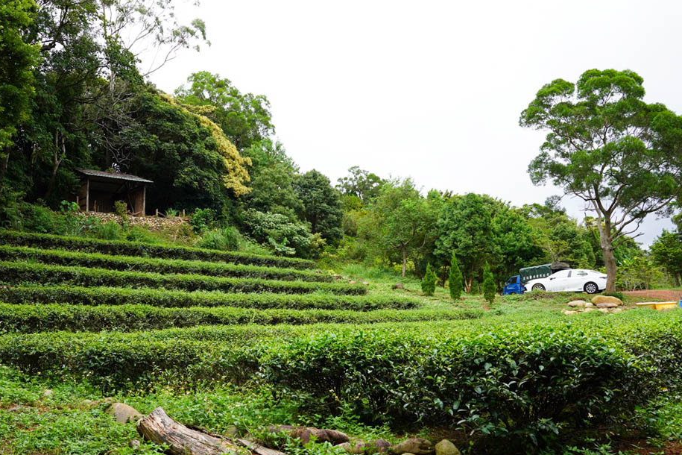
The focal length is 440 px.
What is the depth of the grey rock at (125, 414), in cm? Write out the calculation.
Edge pixels: (110, 405), (139, 420)
Physical span ≈ 31.1 cm
Span in the image = √((139 - 110)² + (420 - 405)²) = 33 px
Distance = focal length × physical span / span in the image = 440 × 31.1 / 33 = 414.7 cm
